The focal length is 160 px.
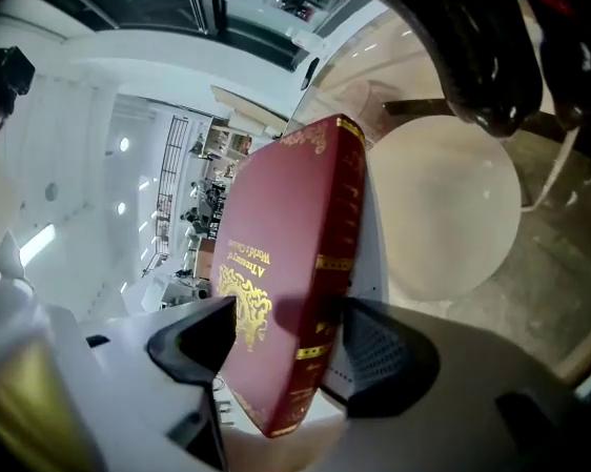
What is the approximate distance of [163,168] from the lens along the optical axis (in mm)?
5272

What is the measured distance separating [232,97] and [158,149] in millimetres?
6671

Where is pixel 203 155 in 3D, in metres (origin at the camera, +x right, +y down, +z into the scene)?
(-1.322, -1.153, 1.888)

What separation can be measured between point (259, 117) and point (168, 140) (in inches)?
254.49

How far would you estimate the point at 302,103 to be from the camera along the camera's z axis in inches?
13.72

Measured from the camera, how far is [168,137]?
15.538 ft

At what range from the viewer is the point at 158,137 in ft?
14.512

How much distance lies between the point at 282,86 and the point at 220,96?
784 millimetres

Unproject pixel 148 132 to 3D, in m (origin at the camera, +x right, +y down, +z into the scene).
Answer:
(-5.866, -4.027, 4.058)

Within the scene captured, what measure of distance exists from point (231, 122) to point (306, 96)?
6.738ft

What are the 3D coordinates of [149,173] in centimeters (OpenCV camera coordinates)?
(-617.8, -252.6, 487.0)

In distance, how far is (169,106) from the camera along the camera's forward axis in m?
3.613

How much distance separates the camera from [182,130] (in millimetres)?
4846

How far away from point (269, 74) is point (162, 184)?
7.610 meters

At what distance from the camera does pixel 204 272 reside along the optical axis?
2.503 meters

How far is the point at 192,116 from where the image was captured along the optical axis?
14.109ft

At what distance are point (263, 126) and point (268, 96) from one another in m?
1.093

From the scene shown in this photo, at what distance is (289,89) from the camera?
2.902ft
